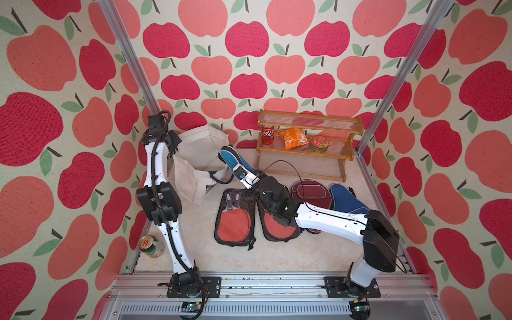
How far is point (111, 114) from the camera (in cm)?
74.0
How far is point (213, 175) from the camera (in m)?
0.84
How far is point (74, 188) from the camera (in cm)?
58.8
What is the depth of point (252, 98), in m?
1.02
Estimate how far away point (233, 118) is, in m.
1.11
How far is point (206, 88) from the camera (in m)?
0.97
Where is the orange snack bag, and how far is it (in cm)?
(292, 138), 100.7 cm
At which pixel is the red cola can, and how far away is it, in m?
(267, 130), 0.963 m
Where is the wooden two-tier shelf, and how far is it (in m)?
(298, 134), 1.014 m
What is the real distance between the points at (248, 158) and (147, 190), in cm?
68.9
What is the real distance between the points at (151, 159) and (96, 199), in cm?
26.8
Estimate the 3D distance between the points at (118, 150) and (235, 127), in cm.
59.8
